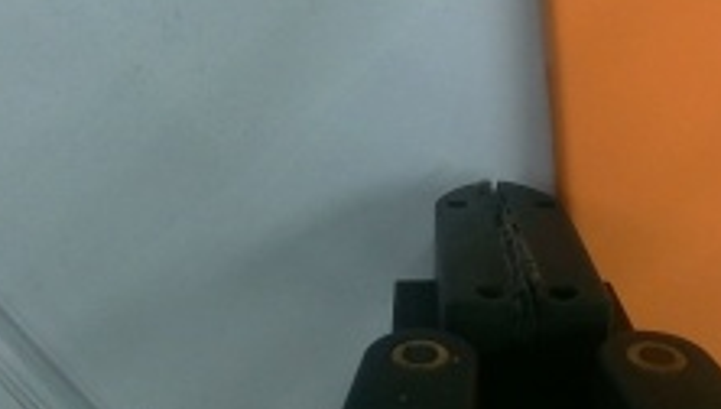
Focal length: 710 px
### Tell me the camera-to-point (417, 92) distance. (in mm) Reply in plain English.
About 111 millimeters from the camera.

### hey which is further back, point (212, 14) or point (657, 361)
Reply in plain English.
The farther one is point (212, 14).

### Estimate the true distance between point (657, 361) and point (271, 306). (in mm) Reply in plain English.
Approximately 65 millimeters.

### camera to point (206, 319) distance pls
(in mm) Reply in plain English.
Maybe 119 millimeters.

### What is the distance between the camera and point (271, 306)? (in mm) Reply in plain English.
Its depth is about 117 millimeters.

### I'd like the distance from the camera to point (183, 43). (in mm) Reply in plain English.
115 millimeters, roughly.

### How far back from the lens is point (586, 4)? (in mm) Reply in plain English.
Point (586, 4) sits about 103 millimeters away.

